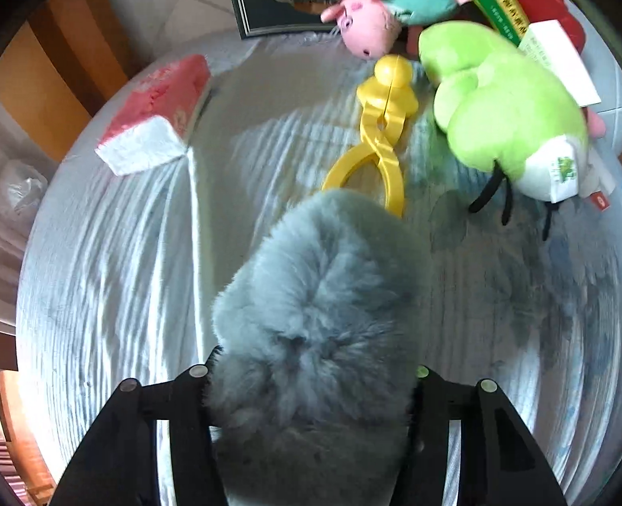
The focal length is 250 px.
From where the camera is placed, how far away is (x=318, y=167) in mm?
165

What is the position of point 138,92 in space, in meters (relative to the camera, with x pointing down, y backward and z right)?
(-0.153, -0.151, -0.160)

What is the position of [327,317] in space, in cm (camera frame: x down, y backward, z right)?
(1.9, -7.0, 0.5)

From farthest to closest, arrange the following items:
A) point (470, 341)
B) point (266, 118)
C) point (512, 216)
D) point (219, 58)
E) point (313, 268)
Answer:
point (219, 58)
point (266, 118)
point (512, 216)
point (470, 341)
point (313, 268)

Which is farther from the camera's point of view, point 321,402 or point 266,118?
point 266,118

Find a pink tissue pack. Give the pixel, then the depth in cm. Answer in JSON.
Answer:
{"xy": [159, 114], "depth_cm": 13.2}

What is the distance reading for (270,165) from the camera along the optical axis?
16.8cm

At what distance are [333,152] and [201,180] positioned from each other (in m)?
0.097

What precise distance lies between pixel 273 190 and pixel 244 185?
2.2cm

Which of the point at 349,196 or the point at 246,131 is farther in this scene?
the point at 246,131

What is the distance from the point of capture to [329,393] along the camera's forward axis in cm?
6.0

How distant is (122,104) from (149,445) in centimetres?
26.1

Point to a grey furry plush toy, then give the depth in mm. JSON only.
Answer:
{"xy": [319, 331], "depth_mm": 69}

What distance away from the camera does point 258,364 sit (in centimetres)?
6.9

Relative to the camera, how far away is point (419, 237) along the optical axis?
0.144 m

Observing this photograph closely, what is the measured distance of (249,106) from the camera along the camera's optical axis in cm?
19.6

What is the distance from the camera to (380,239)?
0.260ft

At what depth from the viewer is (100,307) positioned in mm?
136

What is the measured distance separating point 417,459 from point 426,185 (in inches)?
6.28
